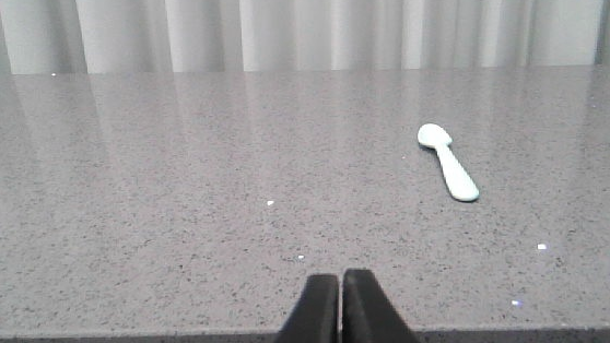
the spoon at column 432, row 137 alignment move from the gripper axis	102 mm right, then 94 mm down.
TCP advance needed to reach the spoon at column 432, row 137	408 mm.
